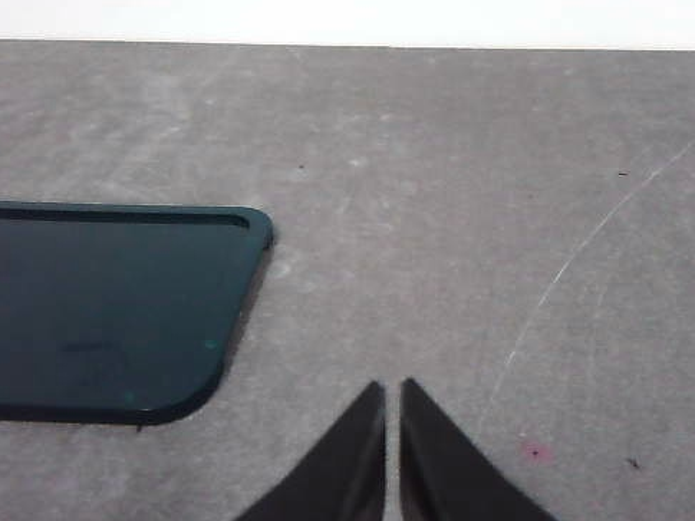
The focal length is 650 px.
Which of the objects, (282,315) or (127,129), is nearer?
(282,315)

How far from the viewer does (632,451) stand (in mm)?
248

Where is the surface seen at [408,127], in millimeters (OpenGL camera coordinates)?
(49, 106, -511)

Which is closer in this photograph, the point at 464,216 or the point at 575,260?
the point at 575,260

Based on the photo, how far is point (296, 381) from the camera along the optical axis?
0.287 m

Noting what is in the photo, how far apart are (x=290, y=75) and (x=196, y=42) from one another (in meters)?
0.149

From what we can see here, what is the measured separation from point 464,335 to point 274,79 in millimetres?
381

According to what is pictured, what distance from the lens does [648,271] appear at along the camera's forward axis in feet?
1.124

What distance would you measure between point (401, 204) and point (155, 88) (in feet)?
0.977

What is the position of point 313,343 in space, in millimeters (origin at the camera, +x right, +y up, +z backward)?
(-16, -39, -306)

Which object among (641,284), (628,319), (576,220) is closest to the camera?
(628,319)

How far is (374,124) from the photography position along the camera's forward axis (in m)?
0.517

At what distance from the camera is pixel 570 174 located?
0.439 m

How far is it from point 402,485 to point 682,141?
456 millimetres

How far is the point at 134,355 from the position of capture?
0.300m

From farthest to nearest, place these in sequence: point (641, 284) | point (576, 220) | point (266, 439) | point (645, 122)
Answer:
point (645, 122)
point (576, 220)
point (641, 284)
point (266, 439)

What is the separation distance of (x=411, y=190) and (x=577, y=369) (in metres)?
0.180

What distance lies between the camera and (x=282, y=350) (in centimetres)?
30.3

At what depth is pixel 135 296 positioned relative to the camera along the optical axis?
1.103 feet

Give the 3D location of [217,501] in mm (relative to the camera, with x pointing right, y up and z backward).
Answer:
(-47, -87, -240)

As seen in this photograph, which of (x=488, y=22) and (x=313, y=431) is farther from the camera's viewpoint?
(x=488, y=22)

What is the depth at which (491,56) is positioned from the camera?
65.1 cm

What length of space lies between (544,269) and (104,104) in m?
0.401
